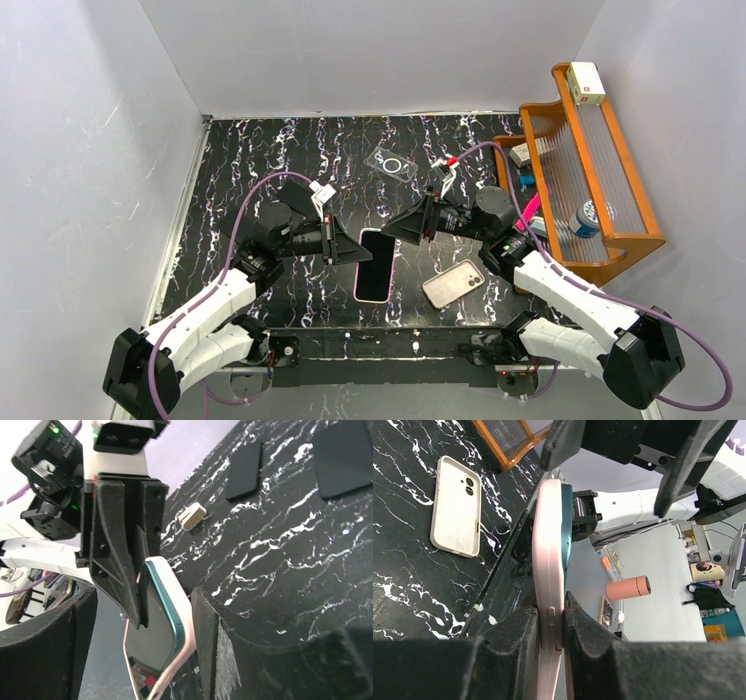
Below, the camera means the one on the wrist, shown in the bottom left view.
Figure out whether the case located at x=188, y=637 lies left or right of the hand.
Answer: Right, I think.
